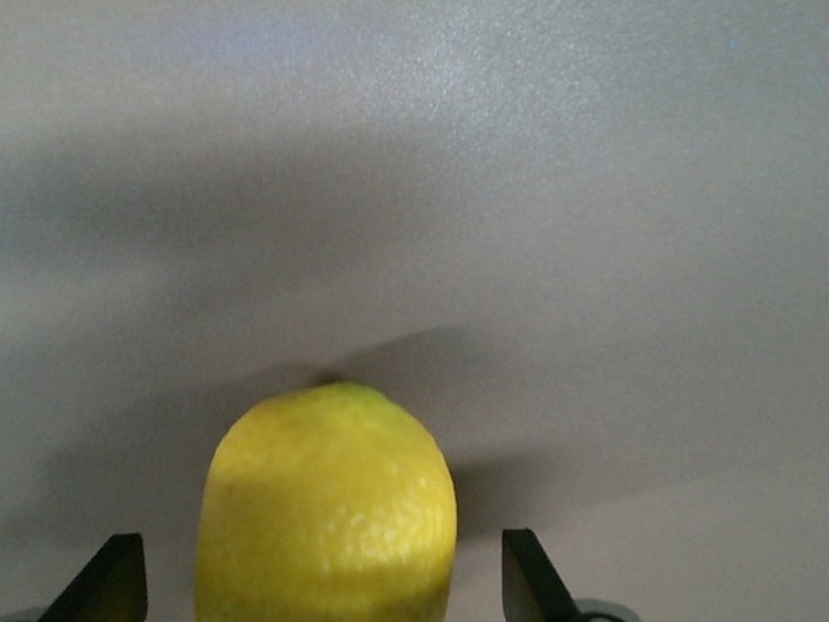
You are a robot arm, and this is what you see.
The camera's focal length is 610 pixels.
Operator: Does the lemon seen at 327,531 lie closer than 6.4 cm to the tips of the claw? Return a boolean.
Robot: True
